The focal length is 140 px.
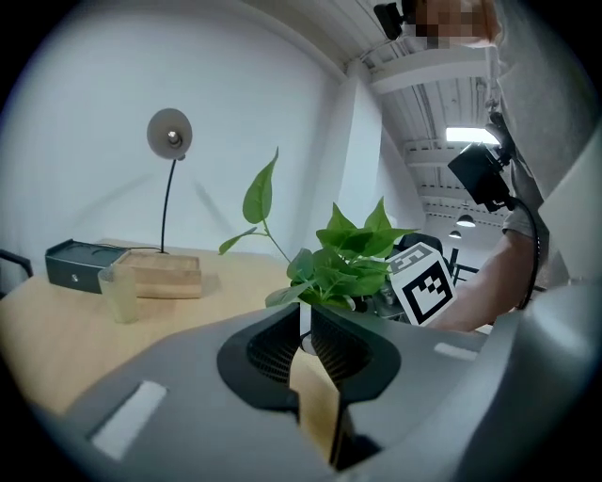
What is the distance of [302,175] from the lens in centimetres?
100.4

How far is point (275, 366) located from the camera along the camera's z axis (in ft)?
0.23

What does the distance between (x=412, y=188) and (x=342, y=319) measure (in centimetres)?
398.1

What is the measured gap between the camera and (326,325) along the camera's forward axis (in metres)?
0.08

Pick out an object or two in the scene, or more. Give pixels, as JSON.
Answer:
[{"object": "plant", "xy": [348, 260]}]

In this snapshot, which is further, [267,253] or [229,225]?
[267,253]

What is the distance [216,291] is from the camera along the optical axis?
1.219 ft

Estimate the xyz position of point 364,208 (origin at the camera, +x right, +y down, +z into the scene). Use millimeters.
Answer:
(534, -258, 1155)

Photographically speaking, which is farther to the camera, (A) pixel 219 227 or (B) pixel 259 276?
(A) pixel 219 227

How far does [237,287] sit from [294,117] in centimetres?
113.3

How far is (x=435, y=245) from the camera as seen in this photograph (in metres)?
0.84

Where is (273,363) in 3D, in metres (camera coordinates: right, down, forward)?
(-0.018, 0.077, 0.070)

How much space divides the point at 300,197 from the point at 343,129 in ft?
2.18

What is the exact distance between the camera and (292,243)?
1.07m

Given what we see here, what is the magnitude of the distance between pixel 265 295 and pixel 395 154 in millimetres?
2760

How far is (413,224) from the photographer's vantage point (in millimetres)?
3300

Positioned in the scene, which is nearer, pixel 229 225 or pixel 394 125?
pixel 229 225

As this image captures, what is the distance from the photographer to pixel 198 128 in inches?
21.03
